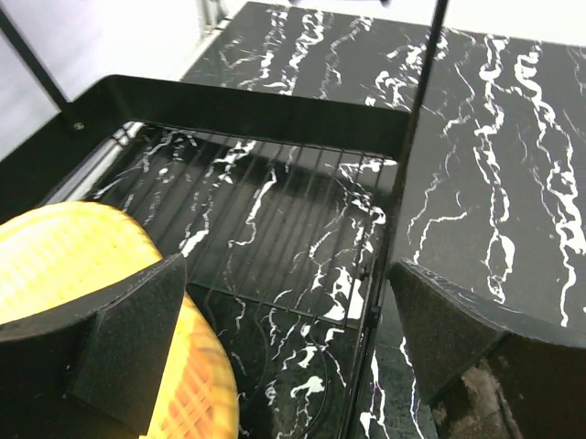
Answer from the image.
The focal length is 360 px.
Work out how far the surface at [222, 394] is from the surface at [352, 104]. Roughly is fine.

Approx. 212 millimetres

Relative to the surface at [353, 425], how far back does the surface at [387, 78] sit? Roughly is fine.

Approx. 200 millimetres

Guess how far the surface at [139, 62] is from the lens. Roughly is fine.

Approx. 404 millimetres

which of the surface at [352, 104] and the surface at [222, 394] does the camera see from farther away

The surface at [352, 104]

How far away does the surface at [333, 226] sit from the point where this was shot? Roughly is fine.

Approx. 282 millimetres

Measure the straight-line distance from the surface at [333, 226] to the surface at [387, 78]. Roughly is fine.

Approx. 218 millimetres

